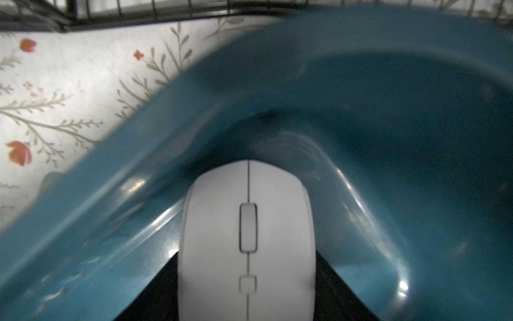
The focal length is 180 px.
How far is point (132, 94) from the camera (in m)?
0.084
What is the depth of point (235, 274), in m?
0.068
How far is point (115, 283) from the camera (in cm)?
9.6
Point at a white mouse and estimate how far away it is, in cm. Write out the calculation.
Position in the image: (246, 254)
Endpoints: (181, 240), (314, 240)
Size in pixels = 314 − 181 = 133 px
Real size ≈ 5.4 cm
Distance = focal length × real size / size in pixels = 180 × 5.4 / 133 = 7.3 cm
